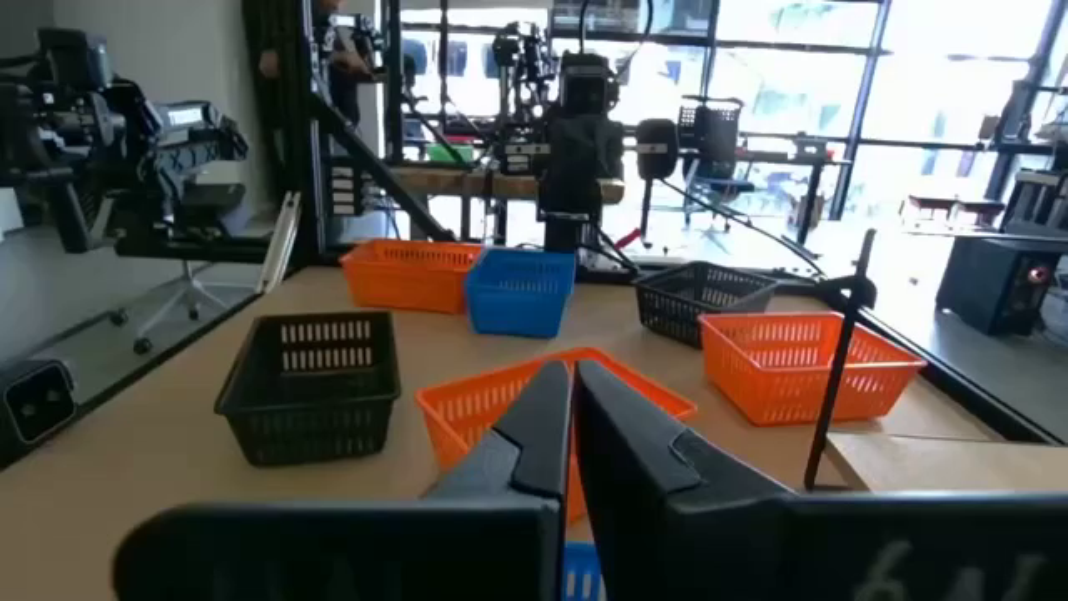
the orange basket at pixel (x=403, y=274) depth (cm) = 63.2
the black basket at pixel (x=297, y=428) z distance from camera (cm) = 36.7
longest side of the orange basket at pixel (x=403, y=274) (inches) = 5.5
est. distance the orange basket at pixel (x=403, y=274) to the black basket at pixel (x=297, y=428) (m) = 0.291
